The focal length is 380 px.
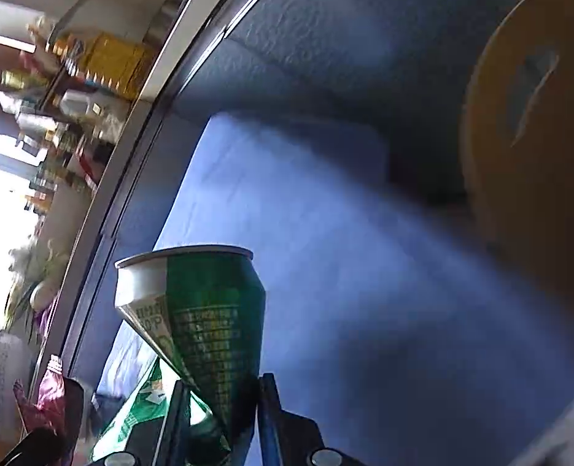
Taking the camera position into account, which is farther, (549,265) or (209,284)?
(549,265)

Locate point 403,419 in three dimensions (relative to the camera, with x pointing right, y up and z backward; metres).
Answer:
(0.043, -0.062, -0.115)

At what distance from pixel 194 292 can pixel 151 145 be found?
0.88 meters

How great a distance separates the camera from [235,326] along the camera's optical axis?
0.12m

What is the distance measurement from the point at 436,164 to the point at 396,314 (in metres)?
0.74

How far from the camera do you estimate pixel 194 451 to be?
4.15 inches

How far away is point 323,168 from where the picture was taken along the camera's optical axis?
0.21 meters

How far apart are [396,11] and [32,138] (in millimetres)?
1360

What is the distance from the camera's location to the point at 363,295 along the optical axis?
0.15 metres

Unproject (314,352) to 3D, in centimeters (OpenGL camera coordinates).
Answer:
(1.3, -5.2, -16.2)

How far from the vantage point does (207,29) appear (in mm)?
593

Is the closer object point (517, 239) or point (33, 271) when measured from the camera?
point (517, 239)

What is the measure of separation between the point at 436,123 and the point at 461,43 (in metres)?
0.22

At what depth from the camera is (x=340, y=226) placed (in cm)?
17.3

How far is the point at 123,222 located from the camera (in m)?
0.86

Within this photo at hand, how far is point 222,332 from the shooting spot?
120 mm

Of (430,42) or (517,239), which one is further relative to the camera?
(430,42)
